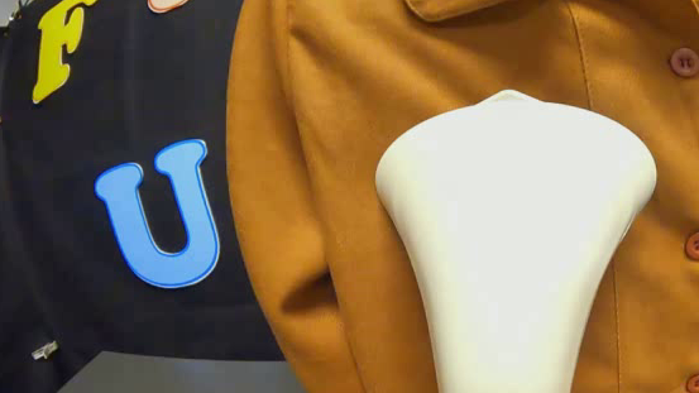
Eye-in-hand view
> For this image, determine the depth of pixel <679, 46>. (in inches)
5.1
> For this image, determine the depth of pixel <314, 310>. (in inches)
7.8
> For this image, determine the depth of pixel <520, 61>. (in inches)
6.3
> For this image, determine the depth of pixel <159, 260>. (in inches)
33.2
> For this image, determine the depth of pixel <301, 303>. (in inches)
7.8
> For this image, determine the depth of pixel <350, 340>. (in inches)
7.5
